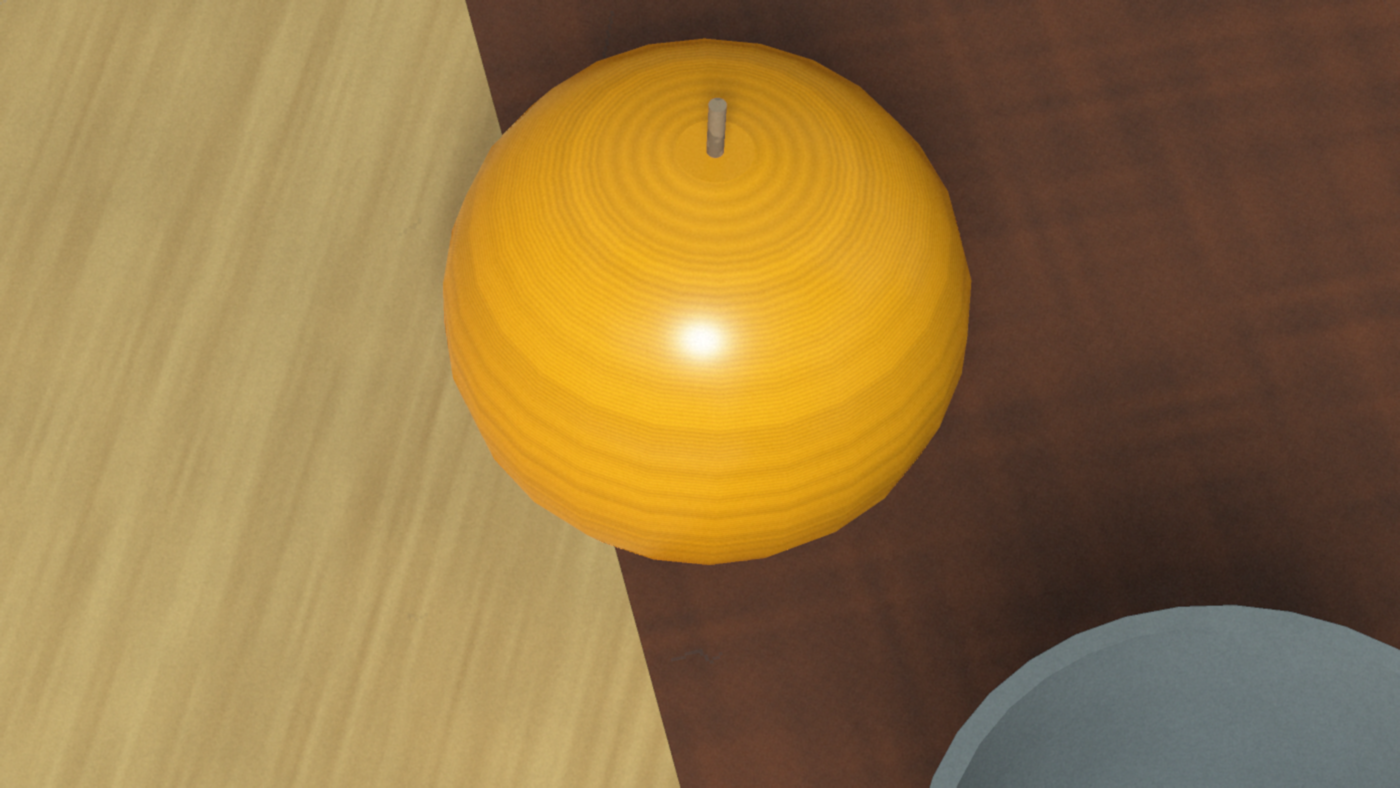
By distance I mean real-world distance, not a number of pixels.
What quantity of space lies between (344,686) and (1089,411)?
125 mm

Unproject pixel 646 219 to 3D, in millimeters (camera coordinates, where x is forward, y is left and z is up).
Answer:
(549, 7, 24)

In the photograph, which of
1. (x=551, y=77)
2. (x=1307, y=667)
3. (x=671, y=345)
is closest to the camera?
(x=1307, y=667)

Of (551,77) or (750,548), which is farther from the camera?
(551,77)

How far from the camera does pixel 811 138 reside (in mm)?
558

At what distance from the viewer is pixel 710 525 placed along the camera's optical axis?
1.844ft

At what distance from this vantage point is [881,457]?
565 mm

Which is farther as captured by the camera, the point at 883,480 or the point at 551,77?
the point at 551,77

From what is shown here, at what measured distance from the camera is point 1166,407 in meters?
0.62

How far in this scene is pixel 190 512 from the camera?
0.60m

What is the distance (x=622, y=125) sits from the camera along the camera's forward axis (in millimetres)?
558

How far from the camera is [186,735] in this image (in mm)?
580

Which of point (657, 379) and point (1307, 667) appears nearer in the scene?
point (1307, 667)

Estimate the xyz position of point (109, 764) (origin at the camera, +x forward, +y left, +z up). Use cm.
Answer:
(57.7, 8.6, -5.4)

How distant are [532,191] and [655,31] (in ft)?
0.35

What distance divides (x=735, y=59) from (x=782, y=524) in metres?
0.07

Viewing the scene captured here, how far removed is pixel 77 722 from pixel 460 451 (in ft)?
0.24

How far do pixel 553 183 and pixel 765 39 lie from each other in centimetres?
11.1

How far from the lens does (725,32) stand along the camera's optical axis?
2.165 feet

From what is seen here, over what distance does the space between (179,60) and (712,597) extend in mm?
136

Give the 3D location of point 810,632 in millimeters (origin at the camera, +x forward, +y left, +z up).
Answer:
(593, -17, -36)

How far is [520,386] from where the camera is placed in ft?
1.83

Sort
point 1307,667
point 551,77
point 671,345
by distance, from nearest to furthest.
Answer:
1. point 1307,667
2. point 671,345
3. point 551,77
